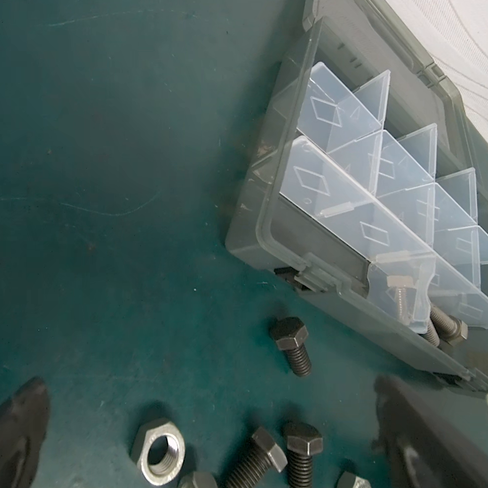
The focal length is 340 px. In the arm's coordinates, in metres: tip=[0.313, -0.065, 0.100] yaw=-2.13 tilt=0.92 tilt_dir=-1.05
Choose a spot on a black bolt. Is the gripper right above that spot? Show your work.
Black bolt: pixel (291, 333)
Spot straight below the gripper: (110, 369)
Gap right in the picture ≈ 0.108 m
Gap up in the picture ≈ 0.014 m
Picture right, in the arm's axes = (cos(yaw), sin(yaw)) = (cos(-2.13), sin(-2.13)) = (-0.531, -0.848)
Picture up, in the arm's axes = (-sin(yaw), cos(yaw)) = (0.848, -0.531)
Move = gap right * picture right + gap up * picture up = 0.108 * (-0.531, -0.848) + 0.014 * (0.848, -0.531) = (-0.045, -0.099) m
New position = tip + move = (0.313, -0.065) + (-0.045, -0.099) = (0.268, -0.164) m
Length of the move = sqrt((-0.045)^2 + (-0.099)^2) = 0.109 m
Lined up (within 0.02 m)? 0.109 >= 0.02, so no
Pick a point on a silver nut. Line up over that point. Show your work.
Silver nut: pixel (162, 471)
Spot straight below the gripper: (110, 369)
Gap right in the picture ≈ 0.027 m
Gap up in the picture ≈ -0.045 m
Picture right, in the arm's axes = (cos(yaw), sin(yaw)) = (cos(-2.13), sin(-2.13)) = (-0.531, -0.848)
Picture up, in the arm's axes = (-sin(yaw), cos(yaw)) = (0.848, -0.531)
Move = gap right * picture right + gap up * picture up = 0.027 * (-0.531, -0.848) + (-0.045) * (0.848, -0.531) = (-0.052, 0.001) m
New position = tip + move = (0.313, -0.065) + (-0.052, 0.001) = (0.261, -0.064) m
Length of the move = sqrt((-0.052)^2 + 0.001^2) = 0.052 m
Lined up before the move (within 0.02 m)? 0.052 >= 0.02, so no
